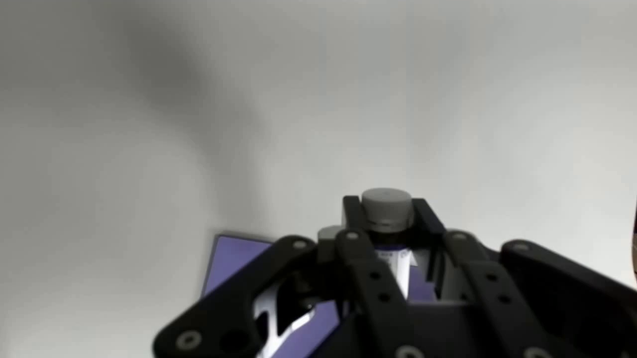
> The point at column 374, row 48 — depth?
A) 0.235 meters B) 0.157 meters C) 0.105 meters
A) 0.235 meters
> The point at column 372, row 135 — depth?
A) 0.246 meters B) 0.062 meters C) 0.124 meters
A) 0.246 meters
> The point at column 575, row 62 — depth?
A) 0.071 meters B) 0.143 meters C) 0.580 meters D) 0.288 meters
D) 0.288 meters
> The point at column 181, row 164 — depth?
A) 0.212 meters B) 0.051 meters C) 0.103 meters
A) 0.212 meters
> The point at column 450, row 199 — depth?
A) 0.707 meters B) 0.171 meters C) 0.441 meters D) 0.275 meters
D) 0.275 meters
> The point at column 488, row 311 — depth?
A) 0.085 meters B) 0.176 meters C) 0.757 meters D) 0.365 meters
A) 0.085 meters
